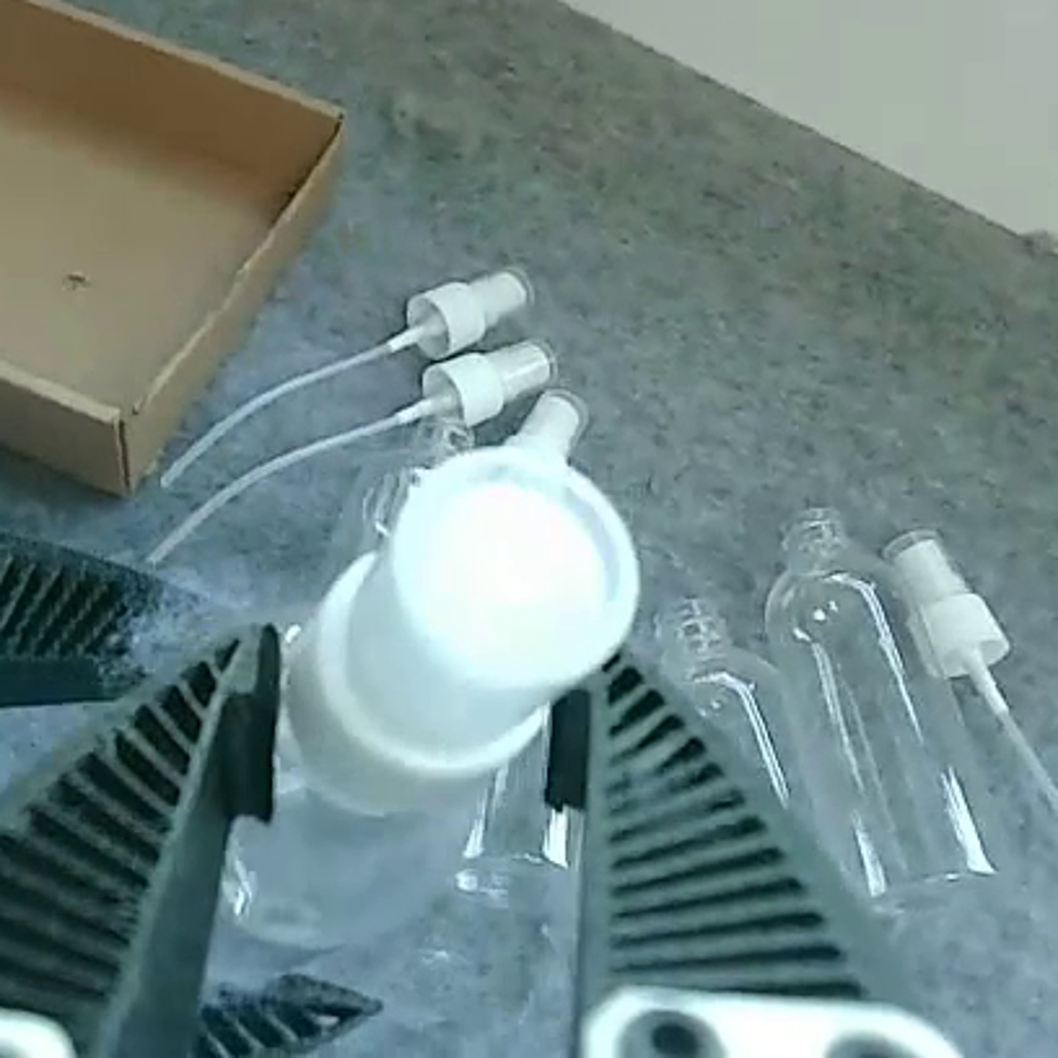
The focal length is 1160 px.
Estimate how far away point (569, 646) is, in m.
0.100
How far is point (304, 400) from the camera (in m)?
0.368
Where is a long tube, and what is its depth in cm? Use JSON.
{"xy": [270, 468], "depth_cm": 35.2}
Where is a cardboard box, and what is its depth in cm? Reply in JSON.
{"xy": [27, 216], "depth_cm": 39.3}
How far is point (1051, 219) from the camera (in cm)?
46.0
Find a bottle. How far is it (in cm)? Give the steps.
Pixel: (893, 787)
Opposite edges: (820, 508), (922, 899)
Size in pixels = sqrt((922 - 820)**2 + (899 - 508)**2) = 404 px
True size ~ 11.6 cm
Distance from the camera = focal length * true size / size in pixels = 1160 * 11.6 / 404 = 33.3 cm
